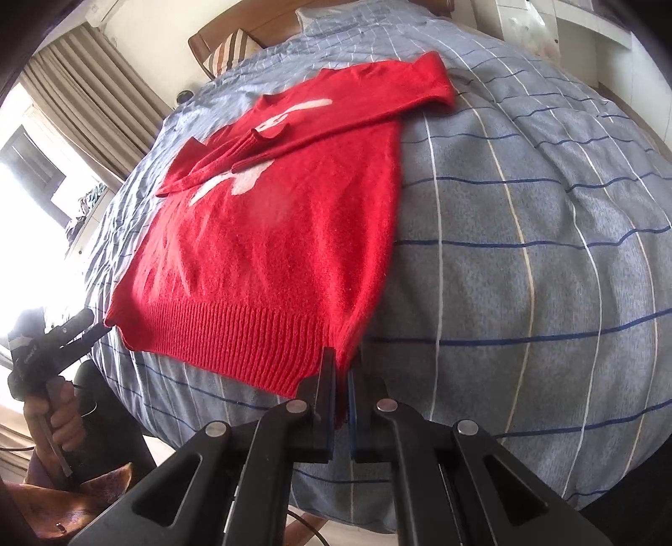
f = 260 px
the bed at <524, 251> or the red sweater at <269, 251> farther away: the red sweater
